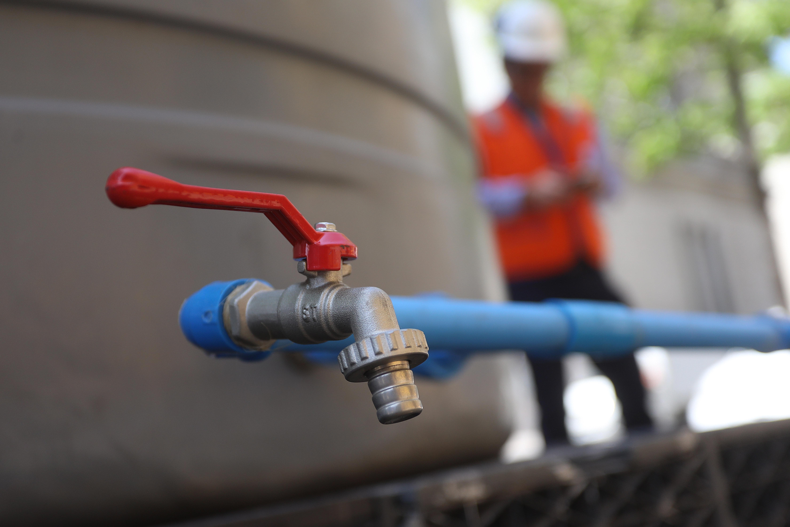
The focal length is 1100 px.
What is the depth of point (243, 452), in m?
0.502
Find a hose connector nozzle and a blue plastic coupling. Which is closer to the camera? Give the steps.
Hose connector nozzle: at (388, 371), depth: about 36.6 cm
Blue plastic coupling: at (212, 322), depth: about 43.2 cm
Depths: 36.6 < 43.2
Closer to the camera: hose connector nozzle
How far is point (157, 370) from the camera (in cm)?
48.7
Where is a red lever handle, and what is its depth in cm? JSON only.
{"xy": [233, 200], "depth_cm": 37.1}
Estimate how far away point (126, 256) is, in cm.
48.4
